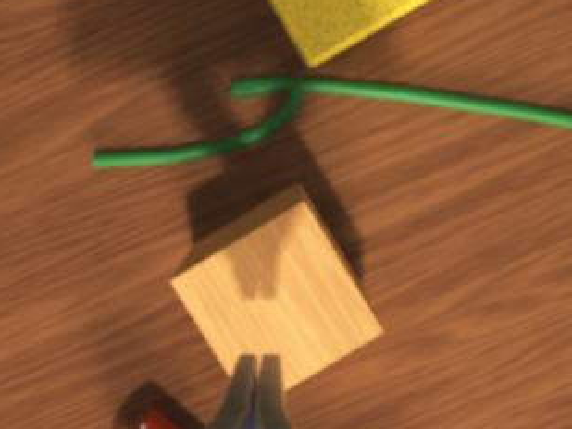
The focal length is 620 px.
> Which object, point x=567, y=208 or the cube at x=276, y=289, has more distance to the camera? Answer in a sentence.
That would be point x=567, y=208.
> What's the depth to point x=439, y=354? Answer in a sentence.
Its depth is about 25.4cm.
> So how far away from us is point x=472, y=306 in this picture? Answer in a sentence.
The camera is 25.1cm from point x=472, y=306.
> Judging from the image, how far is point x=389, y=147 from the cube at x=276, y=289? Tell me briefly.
Looks like 7.8cm.
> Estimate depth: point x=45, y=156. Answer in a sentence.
I'd say 23.8cm.
